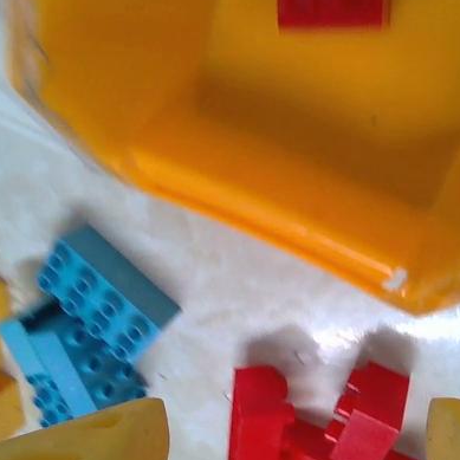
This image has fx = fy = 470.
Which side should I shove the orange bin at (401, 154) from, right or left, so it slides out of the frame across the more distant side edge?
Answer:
right
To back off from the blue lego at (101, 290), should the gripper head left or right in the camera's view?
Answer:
right
